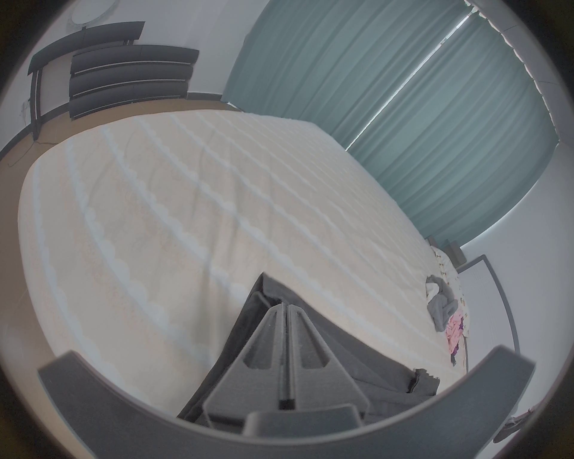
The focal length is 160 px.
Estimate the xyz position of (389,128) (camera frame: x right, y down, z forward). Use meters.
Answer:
(0.888, -0.869, 1.036)

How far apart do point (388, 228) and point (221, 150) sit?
638 millimetres

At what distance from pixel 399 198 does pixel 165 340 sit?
5.813ft

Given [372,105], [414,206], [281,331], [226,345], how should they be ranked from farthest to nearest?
[414,206], [372,105], [226,345], [281,331]

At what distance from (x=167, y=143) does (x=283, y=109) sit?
5.211 feet

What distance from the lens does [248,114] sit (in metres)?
0.492

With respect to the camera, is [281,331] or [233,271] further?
[233,271]

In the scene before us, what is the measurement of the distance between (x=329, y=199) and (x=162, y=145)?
0.388 metres

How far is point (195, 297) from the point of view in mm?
135

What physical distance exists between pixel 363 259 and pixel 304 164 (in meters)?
0.314

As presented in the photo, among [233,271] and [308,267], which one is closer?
[233,271]

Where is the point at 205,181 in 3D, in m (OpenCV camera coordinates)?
(-0.127, -0.075, 0.220)

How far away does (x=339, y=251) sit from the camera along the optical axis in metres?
0.300

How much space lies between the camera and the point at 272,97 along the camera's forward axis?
1.342 meters

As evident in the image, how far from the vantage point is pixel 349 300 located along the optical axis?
0.245 meters

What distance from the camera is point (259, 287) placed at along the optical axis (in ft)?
0.573

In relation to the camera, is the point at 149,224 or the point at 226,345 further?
the point at 149,224

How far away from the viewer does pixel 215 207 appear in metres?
0.206

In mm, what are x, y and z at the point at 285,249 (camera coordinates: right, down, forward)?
(-1, 30, 232)

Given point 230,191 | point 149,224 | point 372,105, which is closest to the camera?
point 149,224

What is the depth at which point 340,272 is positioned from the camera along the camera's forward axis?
269mm

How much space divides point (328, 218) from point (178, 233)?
29.1cm

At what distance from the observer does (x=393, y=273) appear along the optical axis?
0.385 meters
